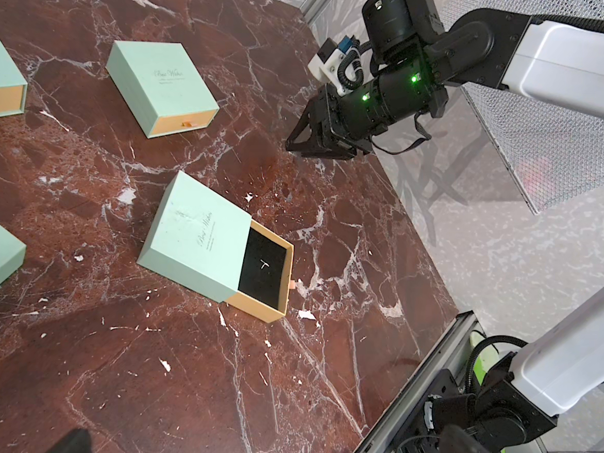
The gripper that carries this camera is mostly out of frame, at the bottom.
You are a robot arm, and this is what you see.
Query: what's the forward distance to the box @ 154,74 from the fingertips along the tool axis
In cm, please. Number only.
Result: 35.8
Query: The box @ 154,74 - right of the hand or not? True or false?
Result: False
